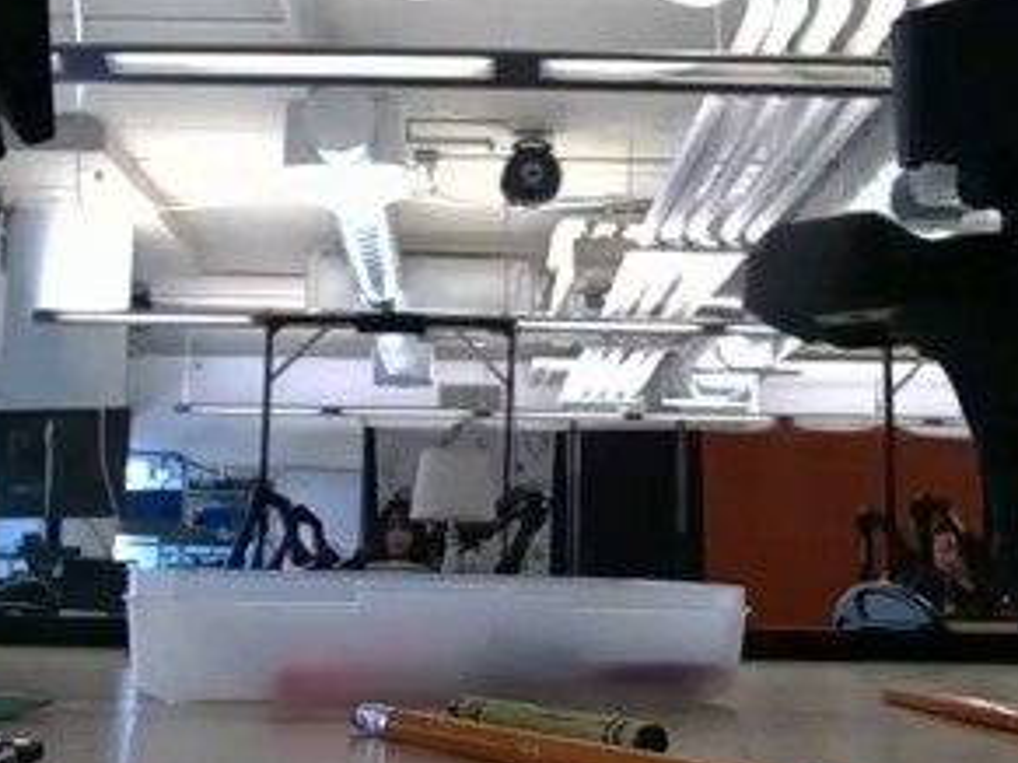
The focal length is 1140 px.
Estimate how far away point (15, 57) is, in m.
0.366
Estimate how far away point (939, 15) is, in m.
0.237
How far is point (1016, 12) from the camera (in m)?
0.226
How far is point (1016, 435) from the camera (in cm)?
28.1
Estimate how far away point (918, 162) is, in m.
0.245
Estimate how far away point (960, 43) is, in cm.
23.5
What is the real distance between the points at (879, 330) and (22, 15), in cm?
28.9
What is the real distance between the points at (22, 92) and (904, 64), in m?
0.271
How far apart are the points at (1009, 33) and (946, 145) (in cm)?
2.4
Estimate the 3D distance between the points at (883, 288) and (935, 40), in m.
0.097
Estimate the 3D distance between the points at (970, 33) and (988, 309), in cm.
7.0
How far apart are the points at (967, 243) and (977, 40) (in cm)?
6.6
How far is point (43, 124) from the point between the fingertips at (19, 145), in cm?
2.5
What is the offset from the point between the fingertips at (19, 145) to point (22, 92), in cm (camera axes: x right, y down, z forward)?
1.2, -0.9, -2.8
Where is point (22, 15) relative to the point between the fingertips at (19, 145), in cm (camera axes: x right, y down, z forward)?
1.5, -3.1, -3.5
